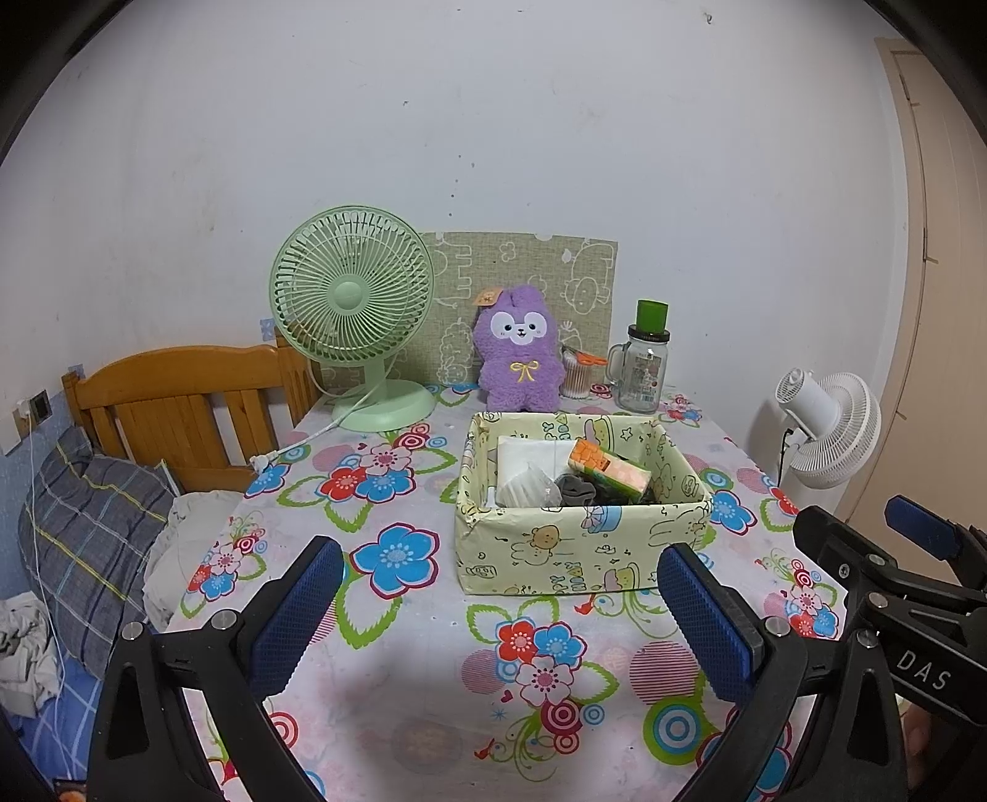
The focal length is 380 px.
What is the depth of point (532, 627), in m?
0.27
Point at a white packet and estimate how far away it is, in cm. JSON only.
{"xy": [528, 460], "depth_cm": 37.1}
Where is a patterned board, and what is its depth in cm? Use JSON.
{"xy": [531, 272], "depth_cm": 64.0}
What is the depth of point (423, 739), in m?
0.19
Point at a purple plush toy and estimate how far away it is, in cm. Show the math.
Pixel: (522, 358)
Endpoints: (479, 356), (560, 345)
Size in pixels = sqrt((560 - 479)**2 + (356 - 345)**2) = 82 px
True size ~ 13.4 cm
Depth = focal length * true size / size in pixels = 380 * 13.4 / 82 = 62.1 cm
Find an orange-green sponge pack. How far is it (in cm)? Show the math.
Pixel: (611, 469)
Endpoints: (572, 450), (646, 490)
Size in pixels = sqrt((646 - 572)**2 + (490 - 450)**2) = 84 px
True size ~ 7.3 cm
Depth = focal length * true size / size in pixels = 380 * 7.3 / 84 = 33.0 cm
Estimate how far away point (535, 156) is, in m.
0.54
